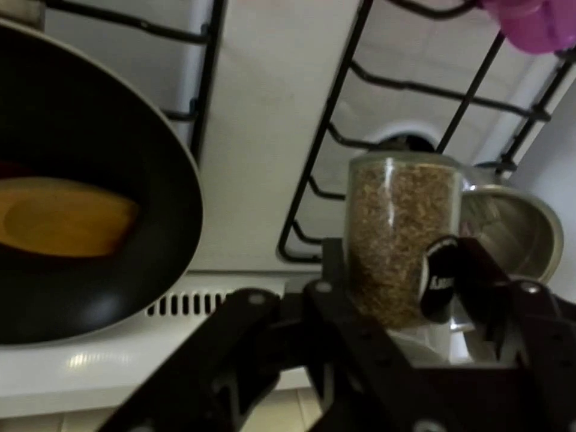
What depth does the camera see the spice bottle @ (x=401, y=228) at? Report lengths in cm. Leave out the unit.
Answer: 14.5
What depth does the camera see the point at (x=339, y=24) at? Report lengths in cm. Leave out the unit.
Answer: 33.7
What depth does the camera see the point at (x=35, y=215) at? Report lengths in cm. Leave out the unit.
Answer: 32.9
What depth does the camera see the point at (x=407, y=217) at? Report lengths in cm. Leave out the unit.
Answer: 14.5
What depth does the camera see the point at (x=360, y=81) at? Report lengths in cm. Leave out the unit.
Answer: 37.4
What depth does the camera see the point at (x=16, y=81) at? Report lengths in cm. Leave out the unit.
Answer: 25.9
